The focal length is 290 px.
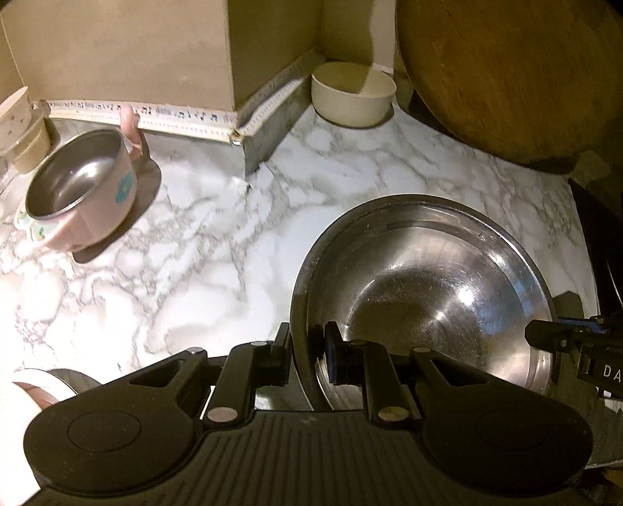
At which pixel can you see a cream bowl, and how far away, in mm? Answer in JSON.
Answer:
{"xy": [352, 95], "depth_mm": 298}

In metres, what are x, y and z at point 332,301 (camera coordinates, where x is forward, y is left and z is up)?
(0.172, -0.013, -0.025)

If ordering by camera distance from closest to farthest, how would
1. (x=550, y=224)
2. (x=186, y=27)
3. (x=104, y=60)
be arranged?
1. (x=186, y=27)
2. (x=104, y=60)
3. (x=550, y=224)

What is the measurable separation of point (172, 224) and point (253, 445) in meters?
0.252

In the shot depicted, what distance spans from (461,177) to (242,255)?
28.3 cm

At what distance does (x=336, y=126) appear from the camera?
13.79 inches

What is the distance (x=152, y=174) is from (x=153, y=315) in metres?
0.169

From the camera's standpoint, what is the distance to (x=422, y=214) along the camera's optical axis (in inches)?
7.40

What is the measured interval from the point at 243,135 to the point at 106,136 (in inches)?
5.99

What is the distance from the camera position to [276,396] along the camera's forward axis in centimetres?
19.3

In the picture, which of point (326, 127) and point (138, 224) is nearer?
point (138, 224)

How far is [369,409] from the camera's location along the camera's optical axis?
63 millimetres

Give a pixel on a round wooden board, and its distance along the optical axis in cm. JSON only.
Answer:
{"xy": [510, 74], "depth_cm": 24.3}

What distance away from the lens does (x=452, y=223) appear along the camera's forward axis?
188 mm

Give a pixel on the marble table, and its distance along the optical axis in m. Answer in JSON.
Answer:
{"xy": [218, 249], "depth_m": 0.250}

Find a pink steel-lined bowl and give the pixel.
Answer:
[84, 191]

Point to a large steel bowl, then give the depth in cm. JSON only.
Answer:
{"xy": [425, 296], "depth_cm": 19.4}

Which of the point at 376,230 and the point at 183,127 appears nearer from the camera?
the point at 376,230

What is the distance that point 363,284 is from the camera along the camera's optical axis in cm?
18.9

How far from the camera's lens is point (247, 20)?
0.581 feet

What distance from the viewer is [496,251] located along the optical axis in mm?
182

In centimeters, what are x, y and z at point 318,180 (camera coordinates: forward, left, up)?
(29.9, -0.9, 8.1)
